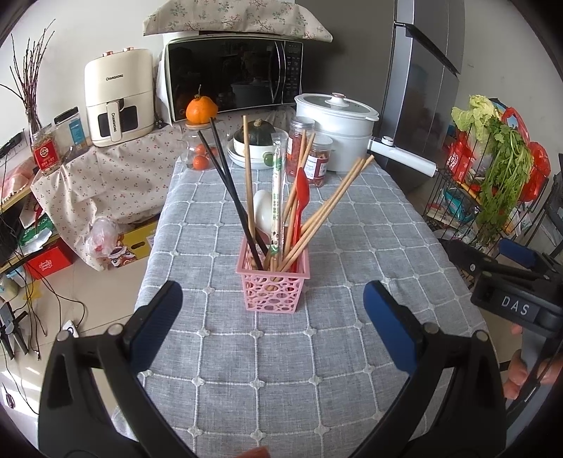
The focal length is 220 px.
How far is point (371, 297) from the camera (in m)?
0.098
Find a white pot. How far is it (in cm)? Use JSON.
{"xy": [345, 119], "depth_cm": 44.0}
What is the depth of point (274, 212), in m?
0.252
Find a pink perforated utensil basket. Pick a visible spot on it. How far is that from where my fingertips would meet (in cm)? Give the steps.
Where the fingertips would meet: at (271, 278), depth ≈ 13.1 cm
Pink perforated utensil basket: at (268, 291), depth ≈ 24.2 cm
Ahead = object depth - fingertip depth = 24.2 - 13.1 = 11.1 cm
Right of the fingertips ≈ -0.4 cm
Down from the fingertips ≈ 4.6 cm
Distance = √(ahead² + right² + down²) = √(11.1² + (-0.4)² + 4.6²) = 12.0 cm
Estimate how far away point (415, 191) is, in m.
1.072
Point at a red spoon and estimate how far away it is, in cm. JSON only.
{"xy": [302, 183], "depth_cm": 23.3}
